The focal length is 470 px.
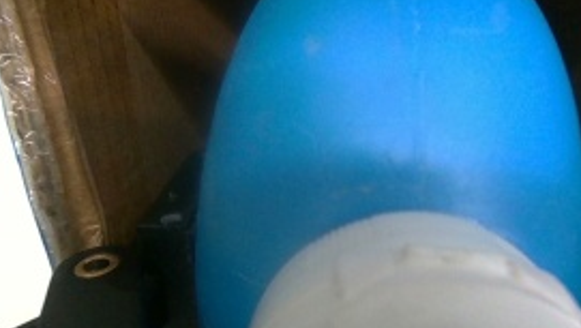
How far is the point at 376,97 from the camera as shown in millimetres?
67

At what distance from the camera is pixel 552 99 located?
71mm

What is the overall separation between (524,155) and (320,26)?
37mm

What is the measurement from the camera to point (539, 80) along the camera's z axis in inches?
2.76

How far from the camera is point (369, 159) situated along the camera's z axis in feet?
0.220

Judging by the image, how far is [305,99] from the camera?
0.227 ft

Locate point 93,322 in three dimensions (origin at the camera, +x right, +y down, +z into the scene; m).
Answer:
(-0.026, 0.021, 0.063)

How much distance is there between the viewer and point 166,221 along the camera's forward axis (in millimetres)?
81

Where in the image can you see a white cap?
[421, 316]

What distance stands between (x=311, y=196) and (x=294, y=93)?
16 millimetres

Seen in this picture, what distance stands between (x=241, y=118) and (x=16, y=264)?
0.876 ft

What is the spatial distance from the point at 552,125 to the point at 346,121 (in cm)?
3.3

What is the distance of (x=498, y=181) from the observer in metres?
0.068

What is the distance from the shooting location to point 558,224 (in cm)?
7.0

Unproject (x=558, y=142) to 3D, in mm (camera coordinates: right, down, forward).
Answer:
(42, -3, 71)
